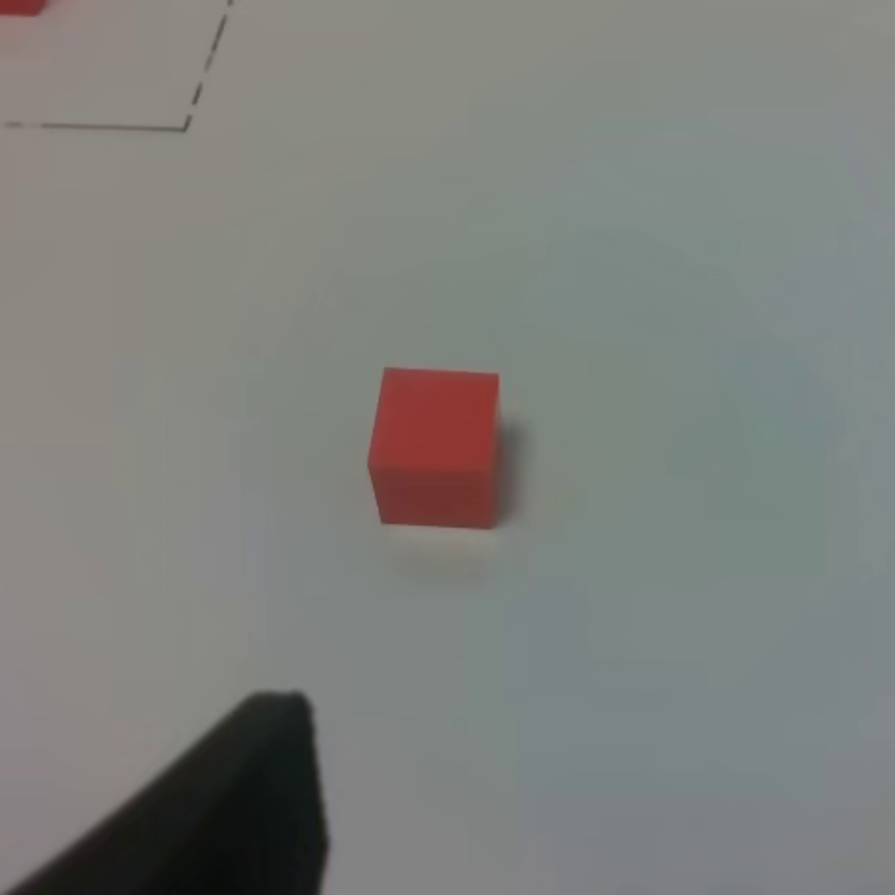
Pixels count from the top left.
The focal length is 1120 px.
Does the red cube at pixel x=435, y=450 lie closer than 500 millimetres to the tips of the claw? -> Yes
